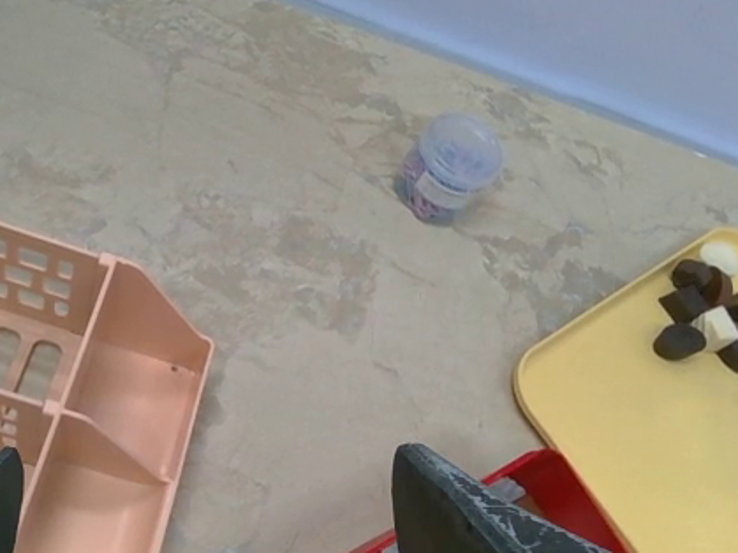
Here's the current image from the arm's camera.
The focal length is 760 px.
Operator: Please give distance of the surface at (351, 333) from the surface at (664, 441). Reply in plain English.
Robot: roughly 231 mm
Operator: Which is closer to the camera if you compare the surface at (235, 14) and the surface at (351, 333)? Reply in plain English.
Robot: That's the surface at (351, 333).
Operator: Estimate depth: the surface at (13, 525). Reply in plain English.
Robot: I'd estimate 130 mm.
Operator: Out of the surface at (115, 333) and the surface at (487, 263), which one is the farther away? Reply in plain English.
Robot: It's the surface at (487, 263).
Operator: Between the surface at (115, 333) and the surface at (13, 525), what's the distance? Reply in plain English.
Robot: I get 284 mm.
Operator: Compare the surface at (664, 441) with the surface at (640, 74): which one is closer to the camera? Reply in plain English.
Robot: The surface at (664, 441) sits closer.
